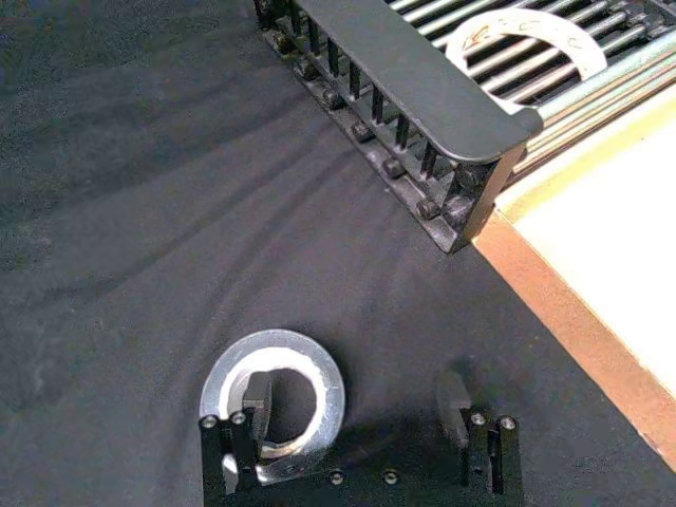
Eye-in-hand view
Out of the silver tape at pixel 276,346 and pixel 342,127, closest to the camera is the silver tape at pixel 276,346.
For pixel 157,185 versus pixel 510,144, closer to the camera is pixel 510,144.
The z-distance from the camera to pixel 306,126 is 26.3cm.
The camera is separated from pixel 512,111 by 22.7cm.
From the viewpoint of this photo, pixel 136,348 is 20.6cm away.
From the look of it, pixel 482,304 is 20.7cm from the camera.
The distance separating pixel 512,111 and the silver tape at pixel 276,346 is roughly 17.7cm.
Between pixel 306,126 and pixel 136,348, the distance is 16.2cm.
